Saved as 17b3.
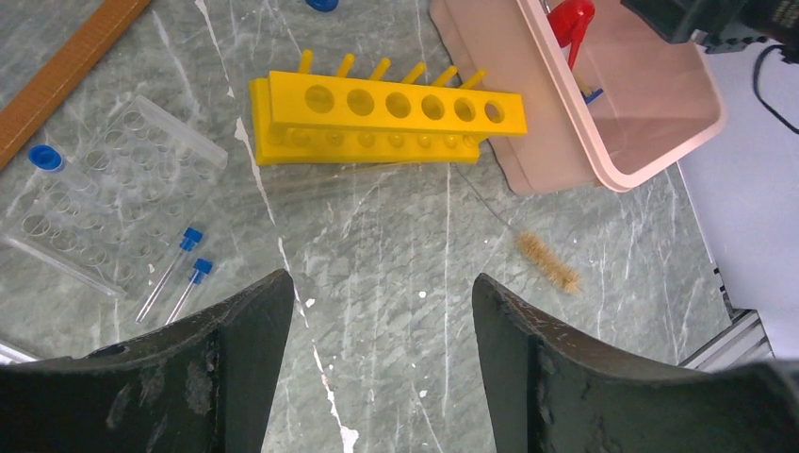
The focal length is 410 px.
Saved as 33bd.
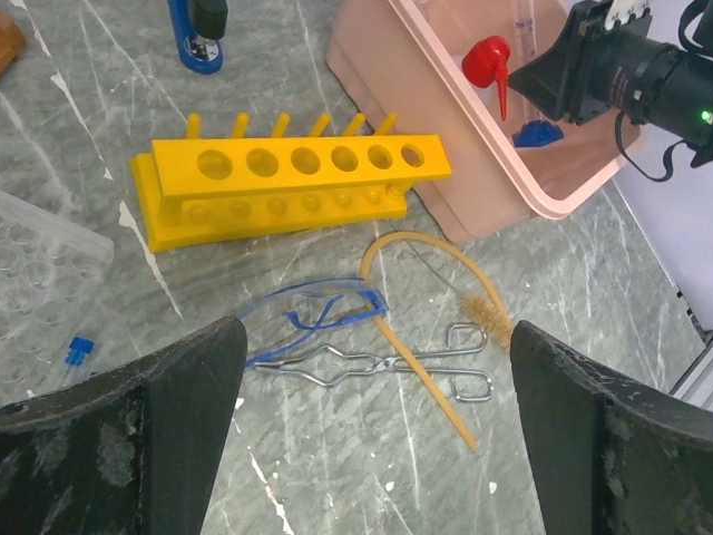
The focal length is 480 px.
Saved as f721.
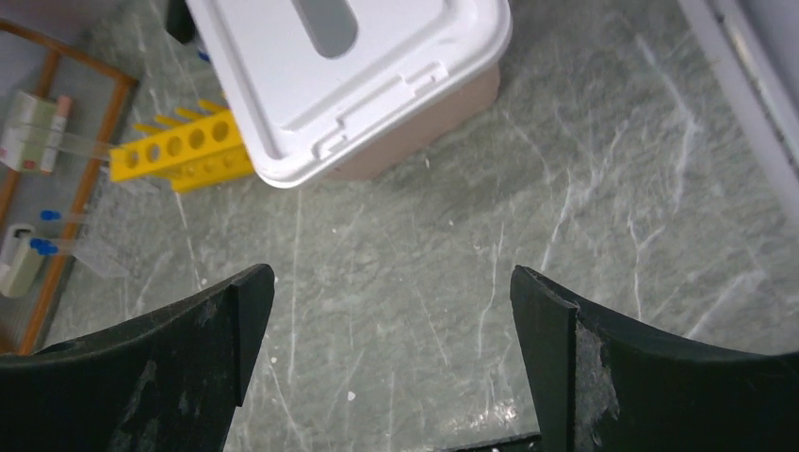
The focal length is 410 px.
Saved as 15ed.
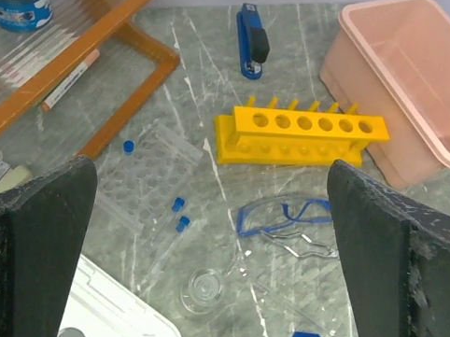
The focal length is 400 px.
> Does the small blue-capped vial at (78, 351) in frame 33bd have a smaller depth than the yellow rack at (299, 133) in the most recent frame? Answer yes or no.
yes
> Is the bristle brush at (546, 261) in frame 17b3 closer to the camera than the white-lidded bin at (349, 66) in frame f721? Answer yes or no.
no
